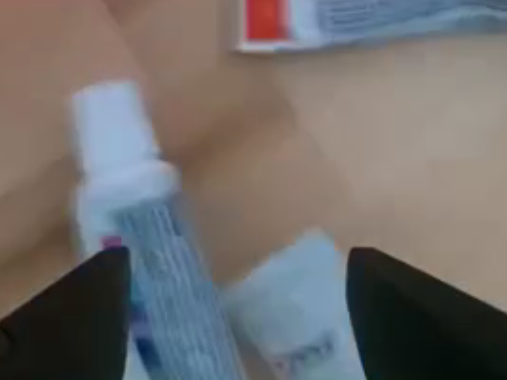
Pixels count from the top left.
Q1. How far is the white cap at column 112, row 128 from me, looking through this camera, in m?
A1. 0.132 m.

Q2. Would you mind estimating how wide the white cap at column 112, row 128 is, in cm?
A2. I'd say 1.6 cm.

